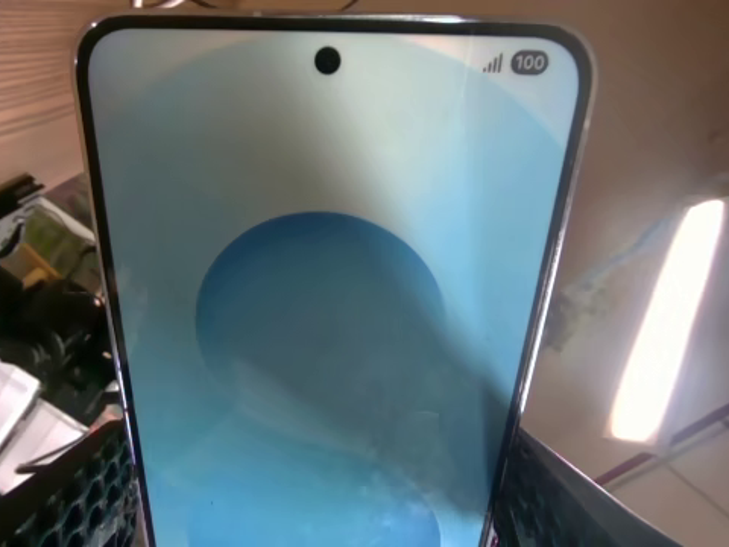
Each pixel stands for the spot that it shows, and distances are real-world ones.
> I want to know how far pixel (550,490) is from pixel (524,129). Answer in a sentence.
The Euclidean distance from pixel (550,490) to pixel (524,129) measures 5.4 centimetres.
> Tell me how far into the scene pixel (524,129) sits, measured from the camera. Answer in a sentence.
Pixel (524,129) is at a depth of 7.0 centimetres.
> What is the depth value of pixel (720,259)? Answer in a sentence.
In camera coordinates, pixel (720,259) has a depth of 212.1 centimetres.
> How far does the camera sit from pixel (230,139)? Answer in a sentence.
The picture puts pixel (230,139) at a depth of 6.7 centimetres.
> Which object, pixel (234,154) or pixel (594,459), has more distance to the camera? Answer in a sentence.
Of pixel (234,154) and pixel (594,459), the more remote from the camera is pixel (594,459).
